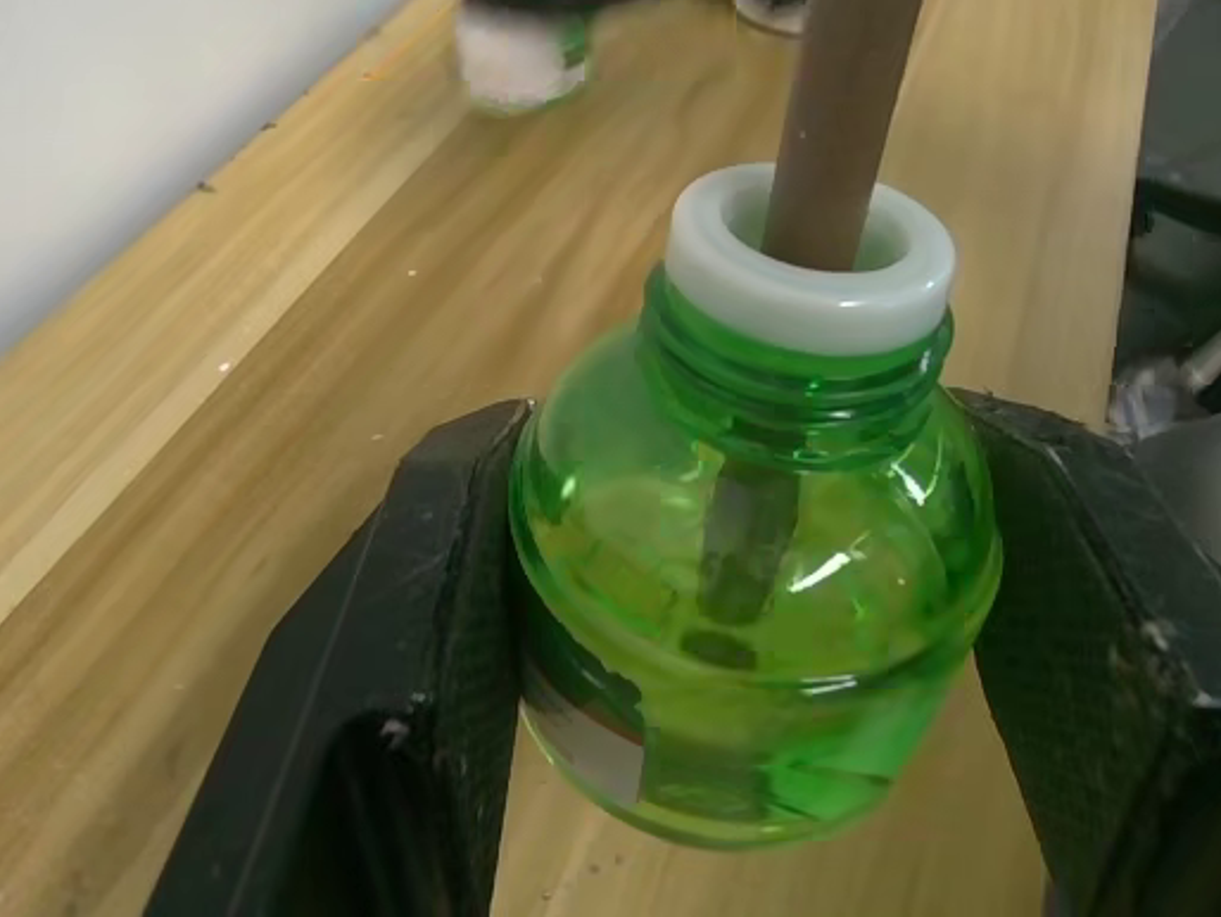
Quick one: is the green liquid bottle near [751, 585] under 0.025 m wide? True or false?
False
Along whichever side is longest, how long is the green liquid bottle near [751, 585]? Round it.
About 0.06 m
